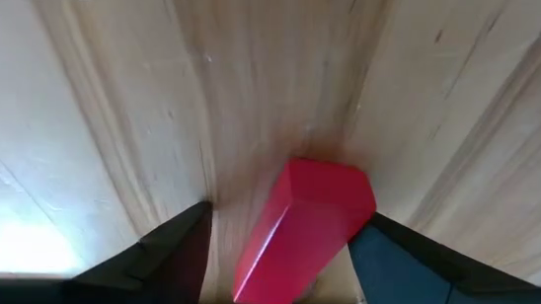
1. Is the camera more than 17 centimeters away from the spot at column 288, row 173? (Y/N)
N
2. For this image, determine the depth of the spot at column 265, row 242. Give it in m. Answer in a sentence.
The spot at column 265, row 242 sits 0.099 meters from the camera.
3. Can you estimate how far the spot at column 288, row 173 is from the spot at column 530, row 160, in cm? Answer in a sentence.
distance from the spot at column 530, row 160 to the spot at column 288, row 173 is roughly 7.1 centimeters
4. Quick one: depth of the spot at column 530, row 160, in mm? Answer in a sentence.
The distance from the camera to the spot at column 530, row 160 is 96 millimeters.
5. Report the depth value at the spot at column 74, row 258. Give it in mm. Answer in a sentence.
Measured from the camera, the spot at column 74, row 258 is 130 millimeters away.
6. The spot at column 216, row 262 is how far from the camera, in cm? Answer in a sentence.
The camera is separated from the spot at column 216, row 262 by 13.5 centimeters.
